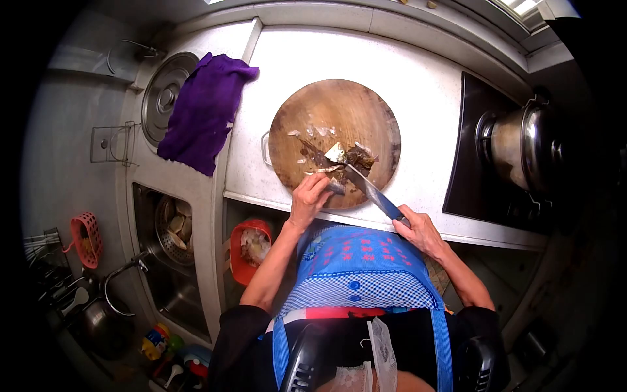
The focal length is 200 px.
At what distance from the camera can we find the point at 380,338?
0.173 meters

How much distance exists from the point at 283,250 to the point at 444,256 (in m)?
0.338

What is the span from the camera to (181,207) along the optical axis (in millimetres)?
683

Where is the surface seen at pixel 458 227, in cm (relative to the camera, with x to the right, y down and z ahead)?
(40.4, 10.2, 52.1)

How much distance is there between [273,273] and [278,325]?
0.176 metres

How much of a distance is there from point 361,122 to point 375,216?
253 millimetres

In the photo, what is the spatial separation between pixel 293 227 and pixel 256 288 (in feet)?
0.505

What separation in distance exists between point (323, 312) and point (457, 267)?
284 millimetres

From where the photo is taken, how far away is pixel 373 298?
0.231m

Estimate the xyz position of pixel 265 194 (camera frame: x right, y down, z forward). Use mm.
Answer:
(-174, -1, 540)

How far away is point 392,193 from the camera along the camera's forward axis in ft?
1.707

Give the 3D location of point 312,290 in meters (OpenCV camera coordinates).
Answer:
(-0.022, 0.135, 0.257)

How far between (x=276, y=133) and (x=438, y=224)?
521mm

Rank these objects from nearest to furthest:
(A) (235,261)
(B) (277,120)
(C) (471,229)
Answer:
(B) (277,120), (C) (471,229), (A) (235,261)

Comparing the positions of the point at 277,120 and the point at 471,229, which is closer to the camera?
the point at 277,120

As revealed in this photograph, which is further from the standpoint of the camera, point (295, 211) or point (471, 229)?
point (471, 229)

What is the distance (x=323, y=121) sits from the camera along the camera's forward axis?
1.503 ft

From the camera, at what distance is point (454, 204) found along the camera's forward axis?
0.505 m

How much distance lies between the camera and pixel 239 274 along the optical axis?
710mm

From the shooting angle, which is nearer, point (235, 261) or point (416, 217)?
point (416, 217)

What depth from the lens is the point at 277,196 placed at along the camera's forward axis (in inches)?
21.13

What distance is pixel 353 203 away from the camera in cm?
49.3

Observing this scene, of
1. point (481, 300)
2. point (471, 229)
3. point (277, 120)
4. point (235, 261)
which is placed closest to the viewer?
point (481, 300)
